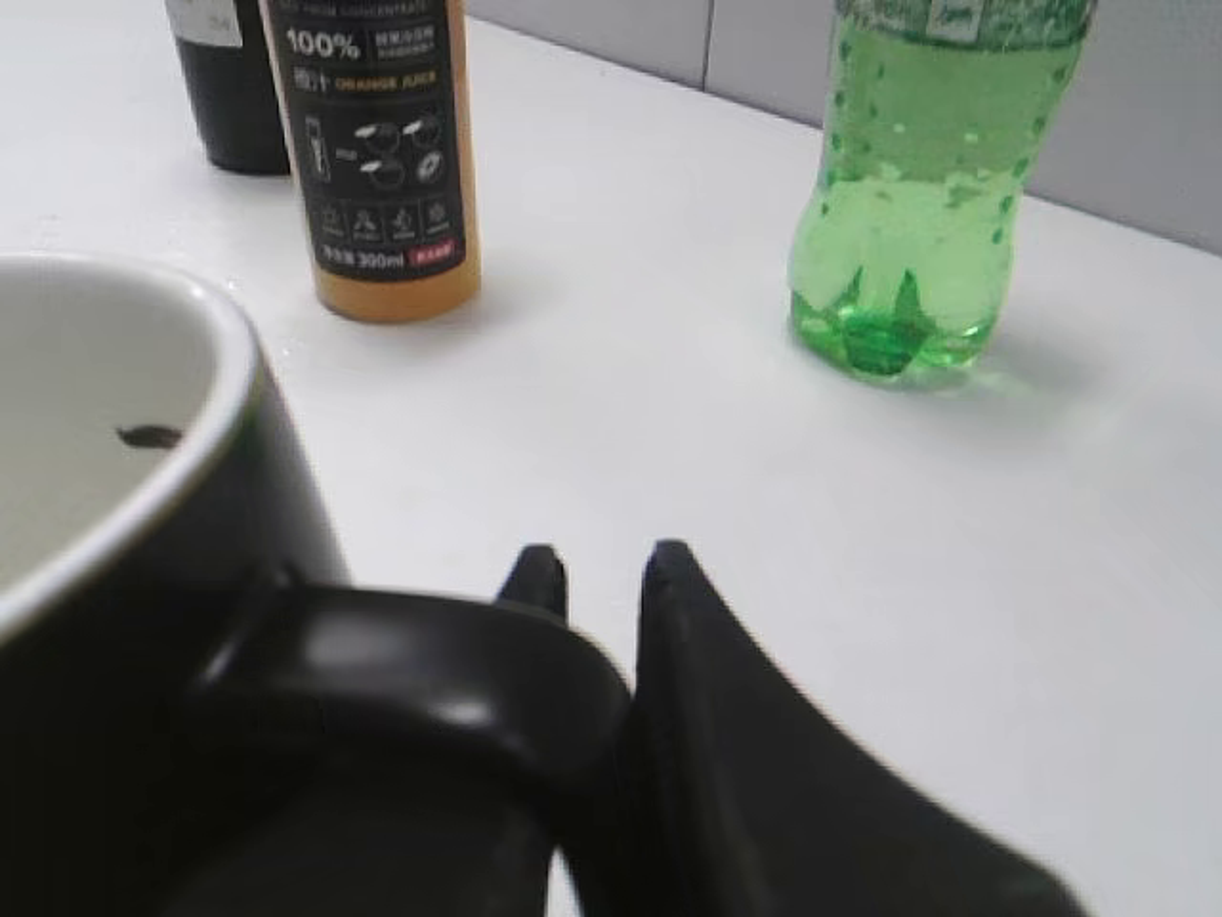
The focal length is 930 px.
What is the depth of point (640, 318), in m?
0.293
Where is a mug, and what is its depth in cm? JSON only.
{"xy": [239, 734], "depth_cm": 6.9}
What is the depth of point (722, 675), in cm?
8.7
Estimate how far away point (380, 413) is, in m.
0.253
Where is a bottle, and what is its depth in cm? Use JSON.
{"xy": [371, 75], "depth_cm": 24.3}
